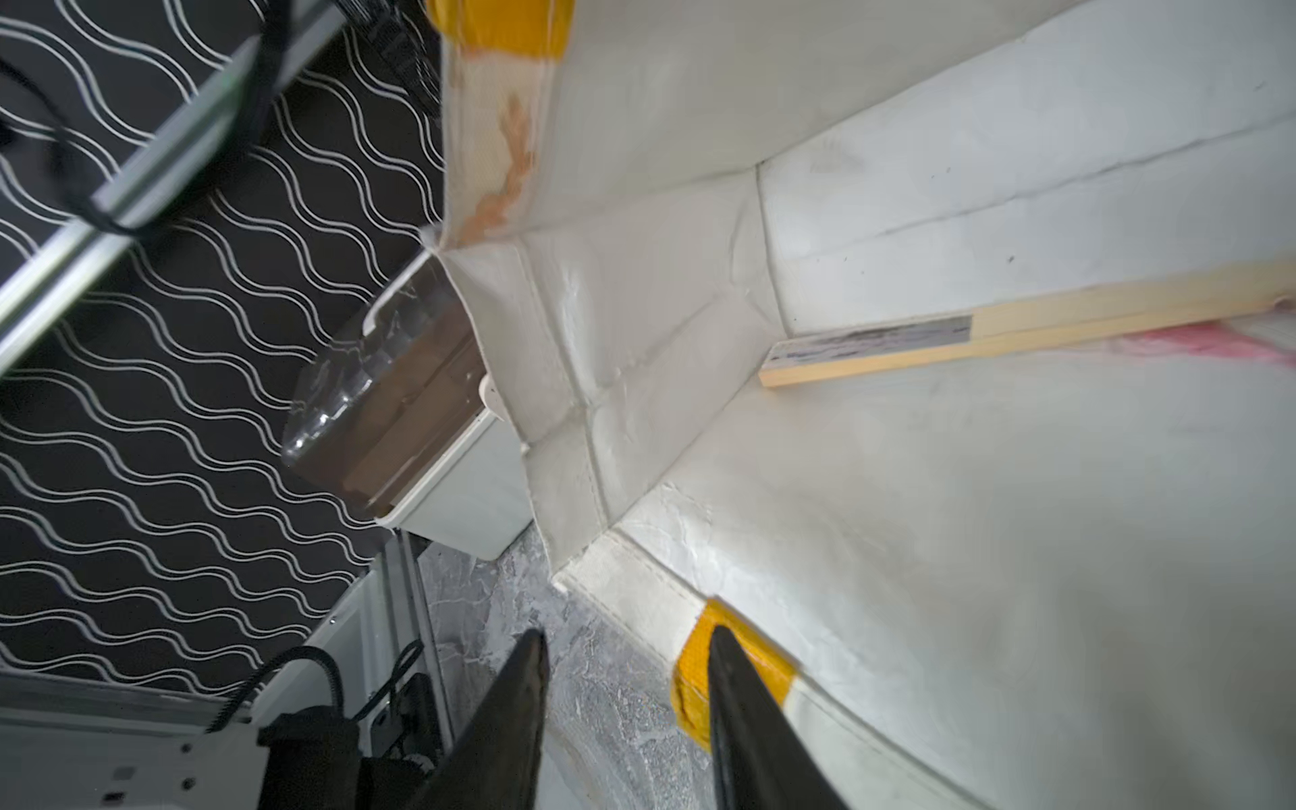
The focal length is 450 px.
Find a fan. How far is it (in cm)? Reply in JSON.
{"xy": [1015, 329], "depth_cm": 20.8}
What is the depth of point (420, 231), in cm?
49.8
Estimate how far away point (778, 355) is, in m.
0.280
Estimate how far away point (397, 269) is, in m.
0.497
